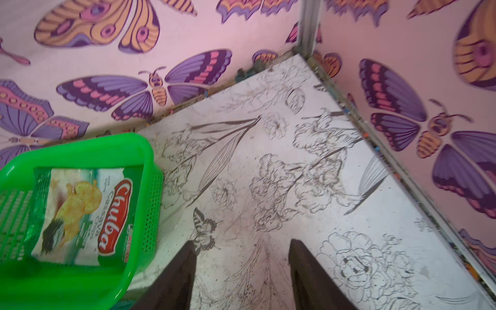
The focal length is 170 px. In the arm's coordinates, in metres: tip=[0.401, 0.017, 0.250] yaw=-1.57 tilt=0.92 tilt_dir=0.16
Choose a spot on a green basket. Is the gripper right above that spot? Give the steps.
Green basket: pixel (38, 285)
Where the gripper would land: (272, 243)
Offset right in the image ≈ -0.379 m
Offset up in the image ≈ -0.062 m
Image right, in the arm's axes = (cos(yaw), sin(yaw)) = (cos(-1.57), sin(-1.57)) = (0.001, -1.000)
Image up, in the arm's axes = (-sin(yaw), cos(yaw)) = (1.000, 0.001)
Move = offset right × image right + offset up × image up = -0.379 × (0.001, -1.000) + (-0.062) × (1.000, 0.001) = (-0.062, 0.379) m
Target = tip + move = (0.401, 0.017) + (-0.062, 0.379) = (0.339, 0.396) m
Length of the move = √((-0.062)² + 0.379²) = 0.384 m
Lined up (within 0.02 m)? 0.384 ≥ 0.02, so no
